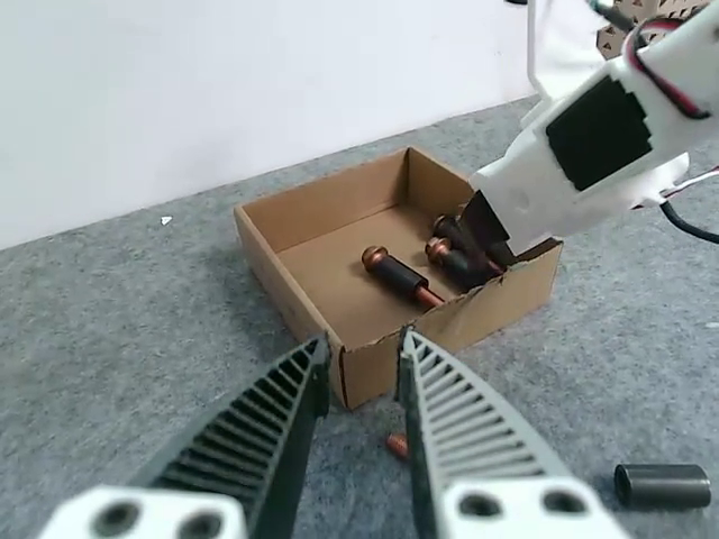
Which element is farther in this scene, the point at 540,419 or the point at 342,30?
the point at 342,30

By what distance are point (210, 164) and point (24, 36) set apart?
0.166 m

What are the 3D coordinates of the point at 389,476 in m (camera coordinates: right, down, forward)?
(0.014, 0.102, 0.250)

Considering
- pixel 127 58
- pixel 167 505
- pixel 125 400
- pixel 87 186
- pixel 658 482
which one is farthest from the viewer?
pixel 87 186

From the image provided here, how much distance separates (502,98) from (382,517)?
1.602 ft

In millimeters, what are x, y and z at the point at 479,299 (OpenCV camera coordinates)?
(66, 17, 283)

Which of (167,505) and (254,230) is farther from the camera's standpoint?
(254,230)

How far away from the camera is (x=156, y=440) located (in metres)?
0.276

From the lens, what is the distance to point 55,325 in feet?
1.157

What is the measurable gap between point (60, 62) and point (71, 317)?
0.618 ft

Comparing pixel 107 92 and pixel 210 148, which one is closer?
pixel 107 92

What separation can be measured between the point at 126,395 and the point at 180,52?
270 mm

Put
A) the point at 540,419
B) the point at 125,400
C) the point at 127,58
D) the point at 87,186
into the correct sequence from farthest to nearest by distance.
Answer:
the point at 87,186 → the point at 127,58 → the point at 125,400 → the point at 540,419

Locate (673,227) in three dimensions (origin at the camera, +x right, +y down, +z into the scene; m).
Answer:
(0.235, -0.031, 0.381)

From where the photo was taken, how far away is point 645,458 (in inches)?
9.73

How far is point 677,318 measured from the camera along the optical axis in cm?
31.4

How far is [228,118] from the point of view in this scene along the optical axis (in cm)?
45.5

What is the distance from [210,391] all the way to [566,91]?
24.1 centimetres

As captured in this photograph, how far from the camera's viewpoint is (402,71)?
1.660ft

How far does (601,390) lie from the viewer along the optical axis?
278 mm

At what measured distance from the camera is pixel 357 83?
492mm

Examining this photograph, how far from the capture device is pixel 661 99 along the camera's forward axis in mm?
138

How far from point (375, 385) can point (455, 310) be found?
6.0 centimetres
